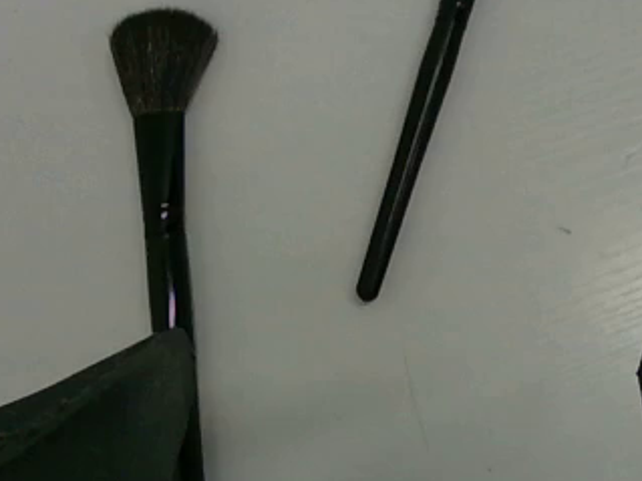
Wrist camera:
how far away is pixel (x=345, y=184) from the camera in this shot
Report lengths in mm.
Approximately 281 millimetres.
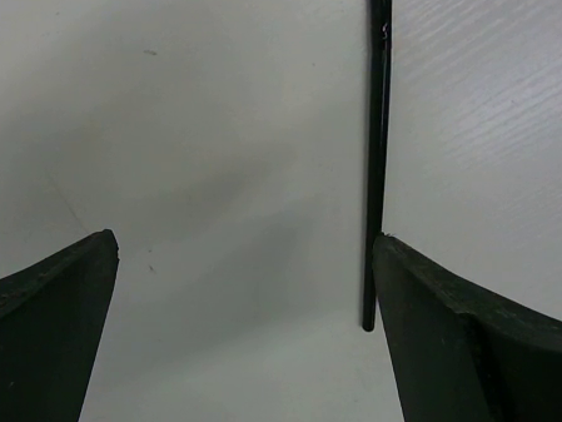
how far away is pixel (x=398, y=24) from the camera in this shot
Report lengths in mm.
Approximately 178 millimetres.
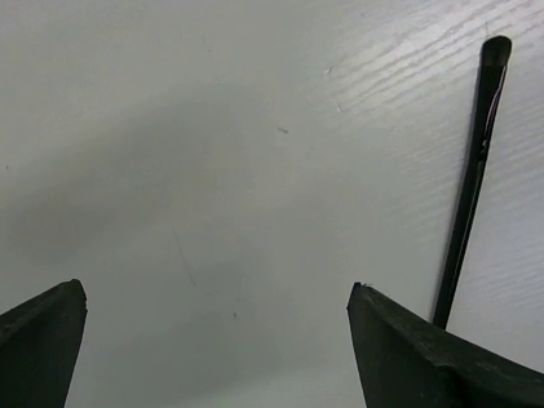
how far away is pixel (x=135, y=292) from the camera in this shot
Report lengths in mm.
Approximately 249 millimetres.
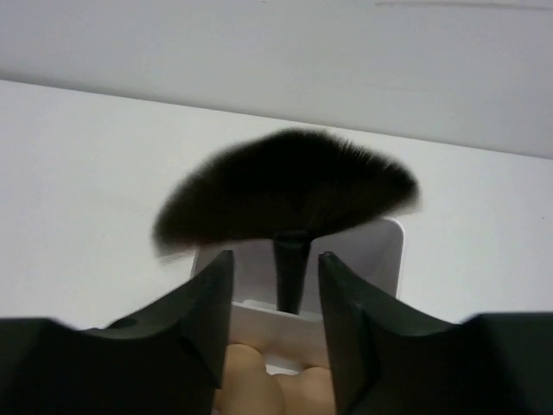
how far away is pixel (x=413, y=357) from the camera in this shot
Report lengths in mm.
Approximately 49 millimetres.
